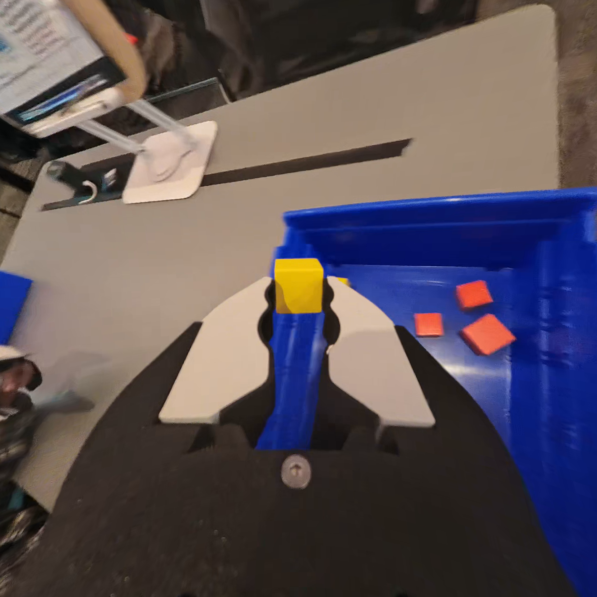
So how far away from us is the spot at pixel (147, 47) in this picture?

99.9 inches

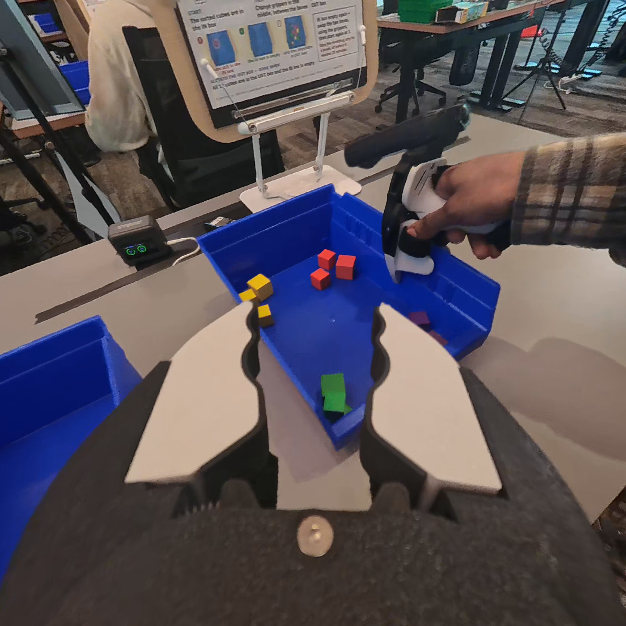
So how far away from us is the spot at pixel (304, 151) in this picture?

105.3 inches

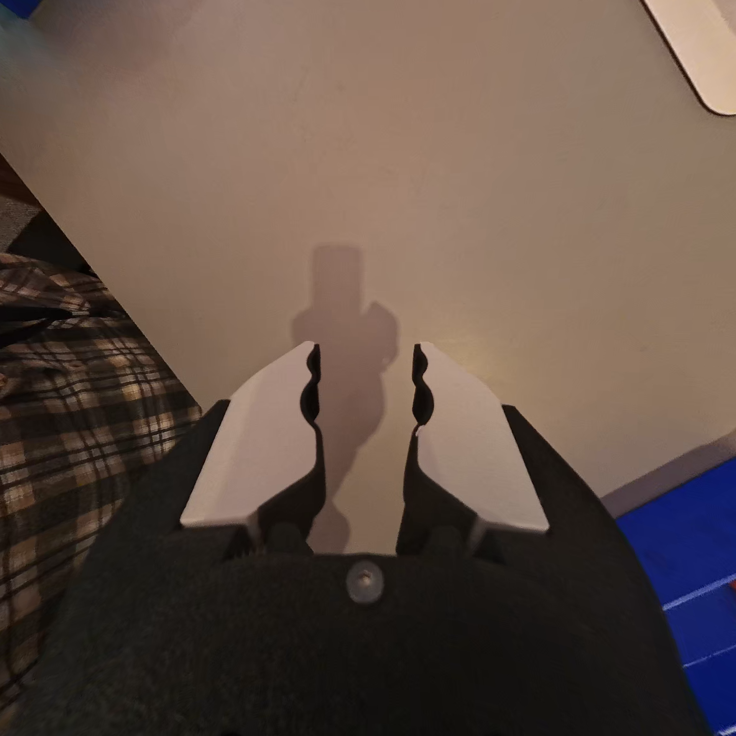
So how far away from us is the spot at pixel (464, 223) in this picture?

11.7 inches

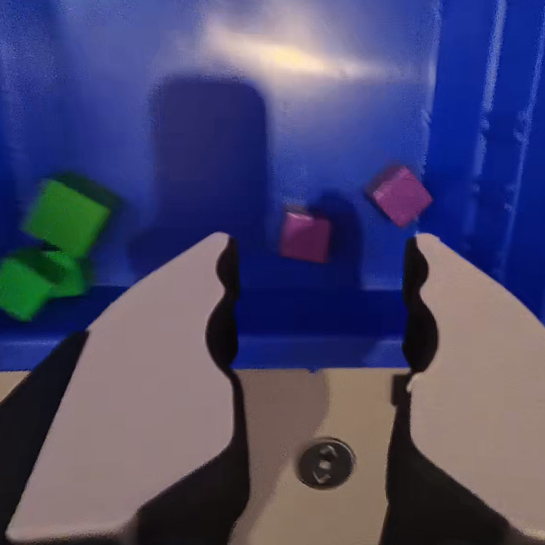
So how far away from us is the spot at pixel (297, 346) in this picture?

8.4 inches

